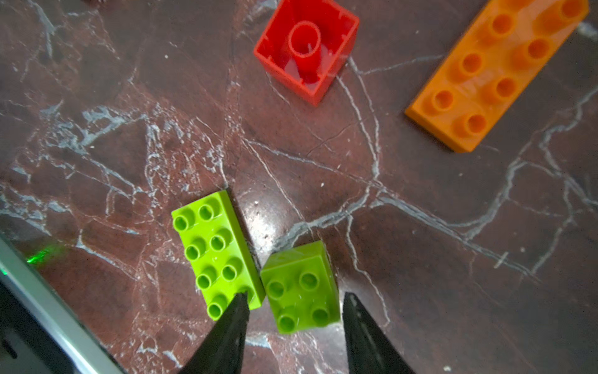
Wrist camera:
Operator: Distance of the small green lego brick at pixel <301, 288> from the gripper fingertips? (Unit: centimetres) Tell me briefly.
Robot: About 0.6 cm.
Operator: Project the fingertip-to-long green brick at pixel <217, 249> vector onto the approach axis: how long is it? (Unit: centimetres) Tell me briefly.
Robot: Still 2.2 cm.
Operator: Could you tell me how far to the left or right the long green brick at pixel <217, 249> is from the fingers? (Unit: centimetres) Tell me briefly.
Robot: I'd say 4.1 cm to the left.
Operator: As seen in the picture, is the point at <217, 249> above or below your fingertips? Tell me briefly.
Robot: In the picture, the point at <217, 249> is above the fingertips.
